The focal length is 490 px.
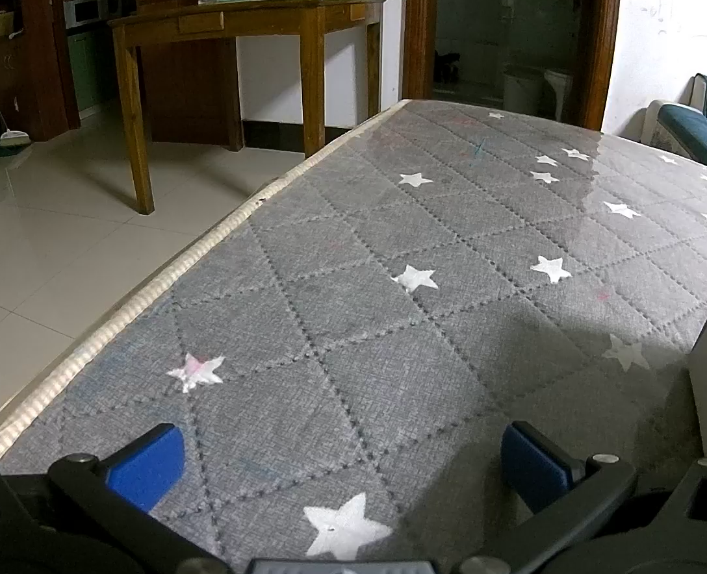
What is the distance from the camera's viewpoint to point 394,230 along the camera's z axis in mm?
276

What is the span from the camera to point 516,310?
0.217 m

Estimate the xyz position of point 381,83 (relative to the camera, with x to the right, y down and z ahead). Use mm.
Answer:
(128, -906, 2030)

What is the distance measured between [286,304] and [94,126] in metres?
3.539

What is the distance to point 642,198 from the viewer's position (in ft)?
1.114

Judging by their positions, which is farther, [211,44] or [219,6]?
[211,44]

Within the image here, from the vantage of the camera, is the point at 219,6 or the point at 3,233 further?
the point at 3,233

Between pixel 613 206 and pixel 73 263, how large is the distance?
1.687 metres

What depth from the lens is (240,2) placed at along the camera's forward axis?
124.3 cm

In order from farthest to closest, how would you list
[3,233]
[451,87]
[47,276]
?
[451,87] > [3,233] > [47,276]

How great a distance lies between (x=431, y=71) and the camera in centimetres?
214.0

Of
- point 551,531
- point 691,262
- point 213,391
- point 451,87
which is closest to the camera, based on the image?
point 551,531

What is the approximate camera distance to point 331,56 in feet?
6.585

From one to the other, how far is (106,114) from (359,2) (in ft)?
8.543

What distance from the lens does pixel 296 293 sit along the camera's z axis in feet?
0.738

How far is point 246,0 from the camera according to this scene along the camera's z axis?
126.4 centimetres

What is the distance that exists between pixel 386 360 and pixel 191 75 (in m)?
2.554

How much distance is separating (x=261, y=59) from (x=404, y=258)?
2.230 metres

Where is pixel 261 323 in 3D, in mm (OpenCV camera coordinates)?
(-39, 16, 206)

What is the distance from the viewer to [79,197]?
198.4 cm

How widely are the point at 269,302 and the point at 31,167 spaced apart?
297.9 cm

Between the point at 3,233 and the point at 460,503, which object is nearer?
the point at 460,503

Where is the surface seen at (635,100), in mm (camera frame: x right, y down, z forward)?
(1165, -784, 1665)
